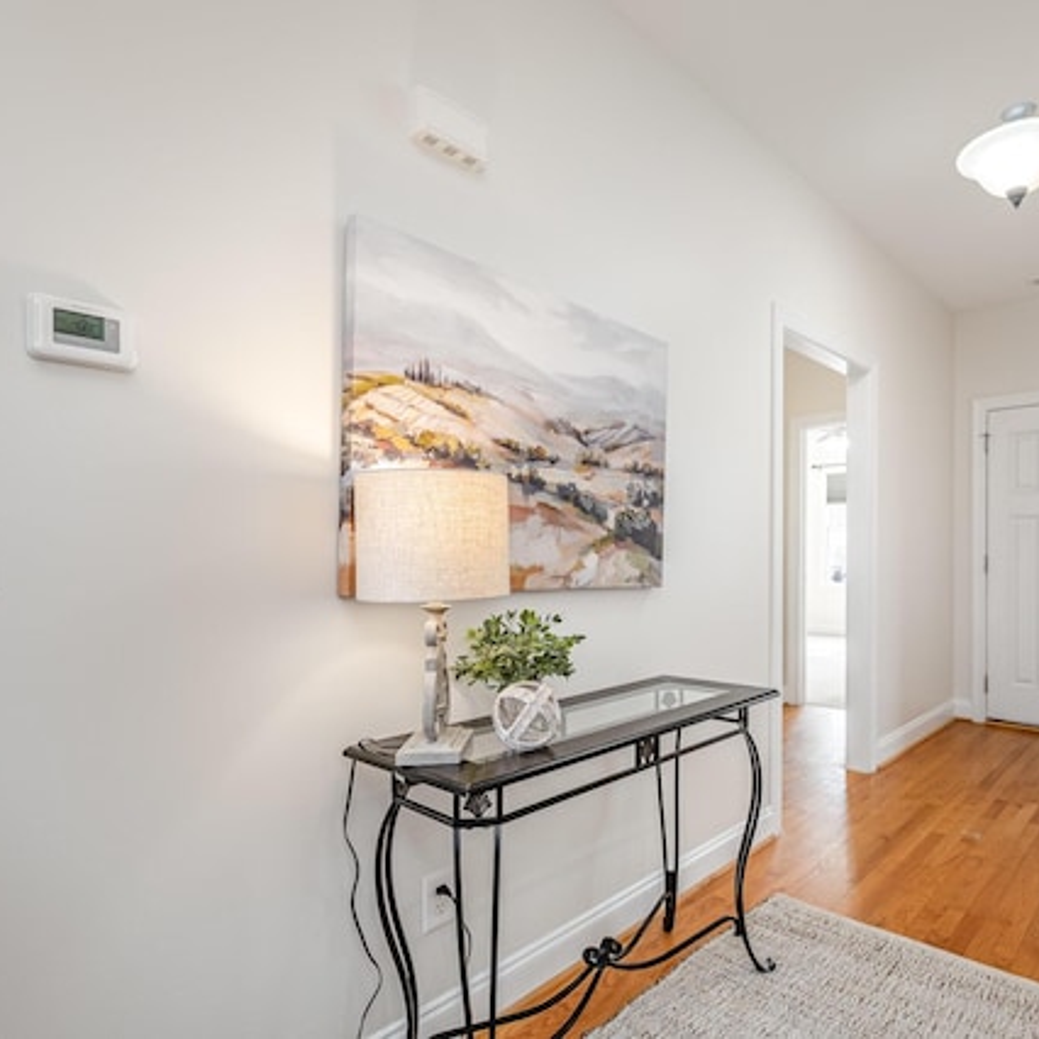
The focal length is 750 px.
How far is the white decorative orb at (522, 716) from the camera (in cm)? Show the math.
Opposite edges: (490, 716), (563, 716)
True size: about 14.4 cm
Size in pixels = 563 - 490 = 73 px
Distance = focal length * true size / size in pixels = 750 * 14.4 / 73 = 147.9 cm
